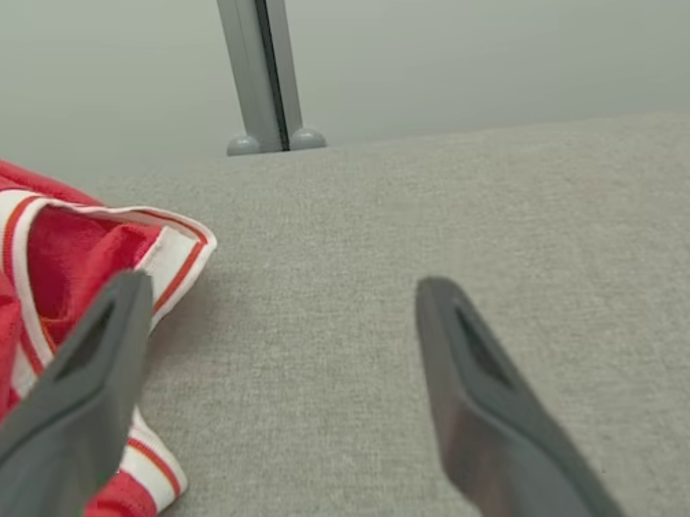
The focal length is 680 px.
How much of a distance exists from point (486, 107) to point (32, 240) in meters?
0.559

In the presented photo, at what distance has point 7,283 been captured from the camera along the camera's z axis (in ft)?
0.649

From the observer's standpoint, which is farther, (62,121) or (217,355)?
(62,121)

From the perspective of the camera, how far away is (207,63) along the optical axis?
2.235ft

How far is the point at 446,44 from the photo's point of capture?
2.185ft

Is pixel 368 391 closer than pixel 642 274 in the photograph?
Yes

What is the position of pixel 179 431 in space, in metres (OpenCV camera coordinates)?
(-0.060, 0.062, 0.239)

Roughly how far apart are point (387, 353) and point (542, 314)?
0.211ft

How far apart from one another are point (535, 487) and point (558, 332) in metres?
0.199

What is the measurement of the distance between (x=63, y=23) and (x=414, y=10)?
35.4 cm

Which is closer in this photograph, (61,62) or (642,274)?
(642,274)

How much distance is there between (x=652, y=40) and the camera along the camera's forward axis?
2.151 feet

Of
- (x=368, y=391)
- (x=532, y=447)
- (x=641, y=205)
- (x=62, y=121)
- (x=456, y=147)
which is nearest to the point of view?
(x=532, y=447)

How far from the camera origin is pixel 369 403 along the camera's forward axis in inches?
9.51

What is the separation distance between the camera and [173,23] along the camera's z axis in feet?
2.162

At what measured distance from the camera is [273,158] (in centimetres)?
42.8

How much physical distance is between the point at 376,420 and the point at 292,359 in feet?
0.146

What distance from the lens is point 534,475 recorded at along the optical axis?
0.246ft

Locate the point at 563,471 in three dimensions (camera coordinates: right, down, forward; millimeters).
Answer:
(24, 23, 75)

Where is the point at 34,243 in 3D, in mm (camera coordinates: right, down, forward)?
(-109, -6, 227)

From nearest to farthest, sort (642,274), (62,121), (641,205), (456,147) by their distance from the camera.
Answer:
(642,274), (641,205), (456,147), (62,121)

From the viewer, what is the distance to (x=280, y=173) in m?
0.407

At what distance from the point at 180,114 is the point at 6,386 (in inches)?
22.13
